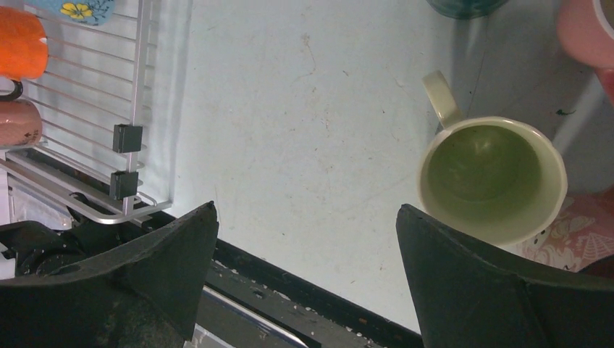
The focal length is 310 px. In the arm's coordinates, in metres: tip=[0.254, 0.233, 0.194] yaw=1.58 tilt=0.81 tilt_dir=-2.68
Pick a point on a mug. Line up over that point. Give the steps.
Mug: at (493, 177)
Where the gripper would land: (383, 160)
Offset right in the image ≈ 0.097 m
Offset up in the image ≈ -0.009 m
Image right, in the arm's axes = (cos(yaw), sin(yaw)) = (cos(1.58), sin(1.58)) = (-0.009, 1.000)
Image up, in the arm's axes = (-sin(yaw), cos(yaw)) = (-1.000, -0.009)
Move = offset right × image right + offset up × image up = 0.097 × (-0.009, 1.000) + (-0.009) × (-1.000, -0.009) = (0.008, 0.097) m
Target = tip + move = (0.254, 0.233) + (0.008, 0.097) = (0.262, 0.330) m
Length of the move = √(0.008² + 0.097²) = 0.097 m
Lined up before the move (within 0.02 m)? 0.097 ≥ 0.02, so no
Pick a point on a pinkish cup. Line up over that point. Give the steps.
Pinkish cup: at (585, 22)
Where the gripper would land: (383, 160)
Offset right in the image ≈ 0.123 m
Offset up in the image ≈ 0.095 m
Image right, in the arm's axes = (cos(yaw), sin(yaw)) = (cos(1.58), sin(1.58)) = (-0.009, 1.000)
Image up, in the arm's axes = (-sin(yaw), cos(yaw)) = (-1.000, -0.009)
Move = offset right × image right + offset up × image up = 0.123 × (-0.009, 1.000) + 0.095 × (-1.000, -0.009) = (-0.096, 0.122) m
Target = tip + move = (0.254, 0.233) + (-0.096, 0.122) = (0.158, 0.355) m
Length of the move = √((-0.096)² + 0.122²) = 0.155 m
Lined up before the move (within 0.02 m)? 0.155 ≥ 0.02, so no
